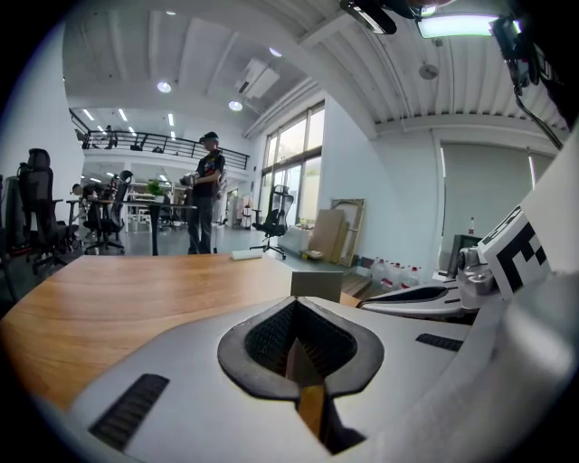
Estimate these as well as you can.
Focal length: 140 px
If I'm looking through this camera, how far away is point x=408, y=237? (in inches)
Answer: 66.3 in
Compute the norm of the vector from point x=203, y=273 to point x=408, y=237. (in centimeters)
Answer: 241.4 cm
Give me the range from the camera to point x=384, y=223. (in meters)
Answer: 1.956 m
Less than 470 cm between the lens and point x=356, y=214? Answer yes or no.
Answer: yes
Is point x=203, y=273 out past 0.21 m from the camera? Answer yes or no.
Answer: yes
